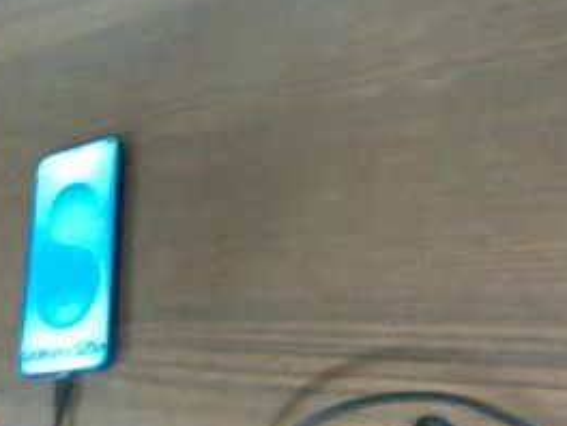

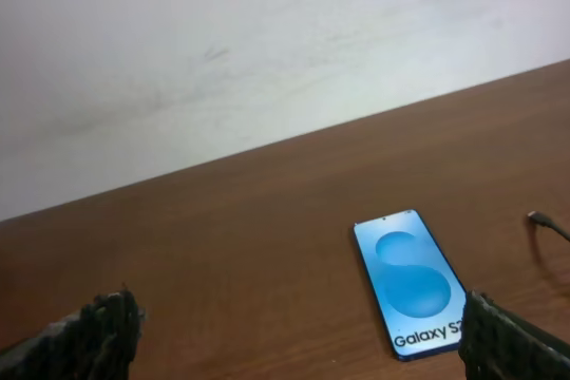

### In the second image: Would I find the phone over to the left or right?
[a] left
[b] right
[b] right

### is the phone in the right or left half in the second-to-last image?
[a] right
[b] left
[b] left

